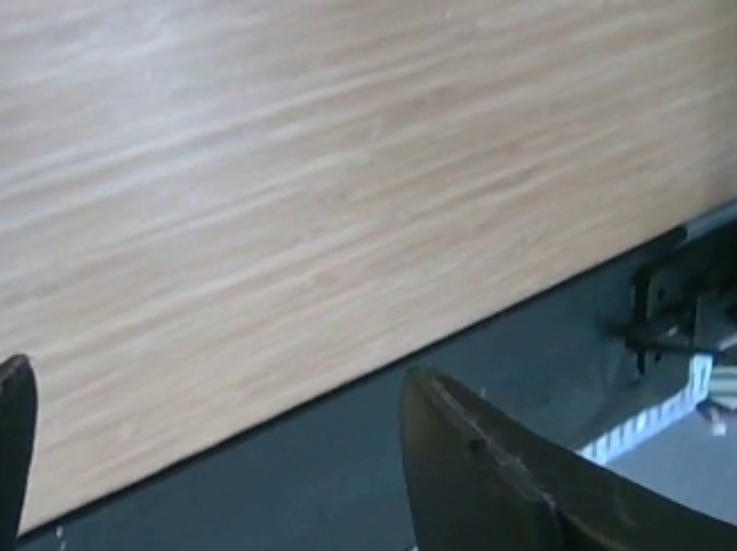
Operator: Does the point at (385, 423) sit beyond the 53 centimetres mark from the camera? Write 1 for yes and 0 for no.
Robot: 0
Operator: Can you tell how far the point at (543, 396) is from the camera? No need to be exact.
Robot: The depth is 48 centimetres.
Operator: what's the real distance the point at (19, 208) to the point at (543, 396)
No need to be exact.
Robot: Roughly 30 centimetres in a straight line.
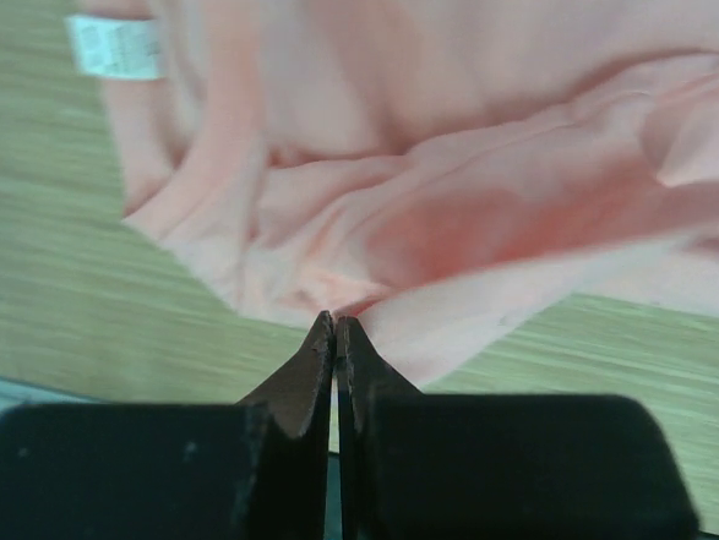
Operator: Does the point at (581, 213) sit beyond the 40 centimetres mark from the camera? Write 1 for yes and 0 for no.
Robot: 0
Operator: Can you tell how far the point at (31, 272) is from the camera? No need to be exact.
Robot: The depth is 30 centimetres.
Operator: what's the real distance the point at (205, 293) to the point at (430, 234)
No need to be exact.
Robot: Roughly 14 centimetres in a straight line.
